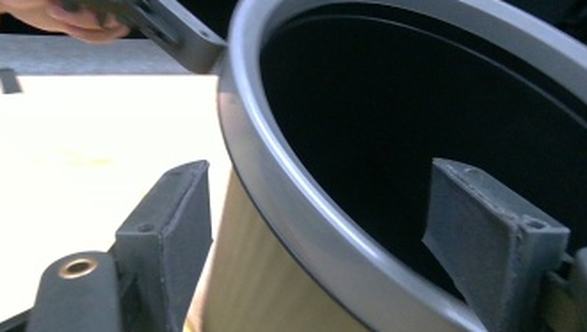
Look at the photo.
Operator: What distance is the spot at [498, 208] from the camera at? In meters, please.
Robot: 0.077
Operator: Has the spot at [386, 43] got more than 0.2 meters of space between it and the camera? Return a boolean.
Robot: true
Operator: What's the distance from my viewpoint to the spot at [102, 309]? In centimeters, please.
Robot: 5.4
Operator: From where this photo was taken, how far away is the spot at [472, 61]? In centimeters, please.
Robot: 26.8
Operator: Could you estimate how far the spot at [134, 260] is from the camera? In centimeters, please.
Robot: 6.7
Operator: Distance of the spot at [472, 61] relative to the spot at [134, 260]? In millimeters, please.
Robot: 267
